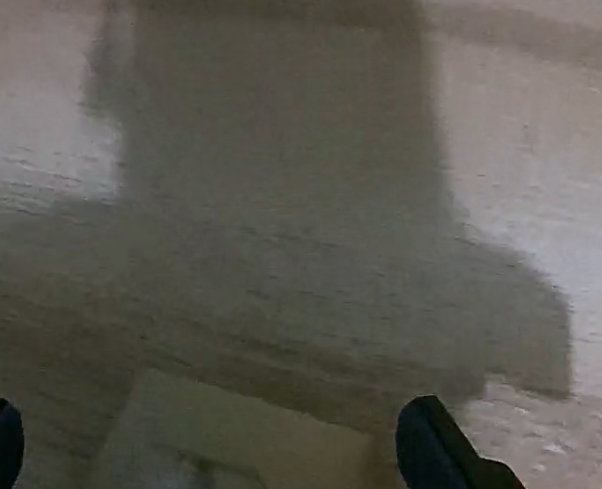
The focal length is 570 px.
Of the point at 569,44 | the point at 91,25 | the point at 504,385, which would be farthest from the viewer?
the point at 91,25

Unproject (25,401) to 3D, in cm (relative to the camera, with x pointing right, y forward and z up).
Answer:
(-7.5, 14.0, -4.4)

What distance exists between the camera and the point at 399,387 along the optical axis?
0.435 ft

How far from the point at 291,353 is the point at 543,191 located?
7.8 centimetres

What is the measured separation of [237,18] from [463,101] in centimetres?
7.3

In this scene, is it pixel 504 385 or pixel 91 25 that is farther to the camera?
pixel 91 25

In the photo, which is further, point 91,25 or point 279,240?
point 91,25

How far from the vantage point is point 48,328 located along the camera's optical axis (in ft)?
0.48

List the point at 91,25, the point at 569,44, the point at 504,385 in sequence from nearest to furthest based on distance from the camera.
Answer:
the point at 504,385 < the point at 569,44 < the point at 91,25

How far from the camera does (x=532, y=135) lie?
0.15m

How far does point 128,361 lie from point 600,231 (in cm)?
12.9

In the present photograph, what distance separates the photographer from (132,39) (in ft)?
0.56

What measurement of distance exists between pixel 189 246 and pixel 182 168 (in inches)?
0.89

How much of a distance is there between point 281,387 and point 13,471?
66mm

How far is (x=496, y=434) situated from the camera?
127mm

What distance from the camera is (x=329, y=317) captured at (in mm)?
139

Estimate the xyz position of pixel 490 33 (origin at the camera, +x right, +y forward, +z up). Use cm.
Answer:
(5.9, 15.7, 6.2)

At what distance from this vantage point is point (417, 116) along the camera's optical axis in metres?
0.15

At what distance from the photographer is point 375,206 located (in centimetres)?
14.6

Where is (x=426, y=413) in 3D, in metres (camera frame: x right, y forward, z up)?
(0.025, 0.105, -0.032)

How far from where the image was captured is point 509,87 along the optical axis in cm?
15.1

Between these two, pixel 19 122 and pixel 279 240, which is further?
pixel 19 122

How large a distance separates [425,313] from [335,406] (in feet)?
0.10
